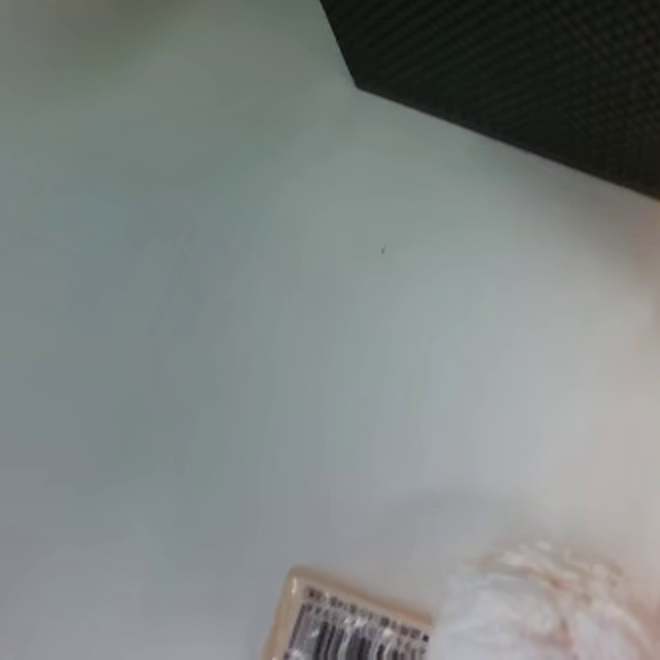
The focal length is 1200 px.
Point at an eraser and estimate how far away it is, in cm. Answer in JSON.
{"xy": [358, 627], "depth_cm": 22.6}
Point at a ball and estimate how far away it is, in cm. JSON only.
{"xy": [569, 603], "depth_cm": 22.2}
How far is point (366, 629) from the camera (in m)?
0.23
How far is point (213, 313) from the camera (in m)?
0.26
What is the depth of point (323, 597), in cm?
23.0
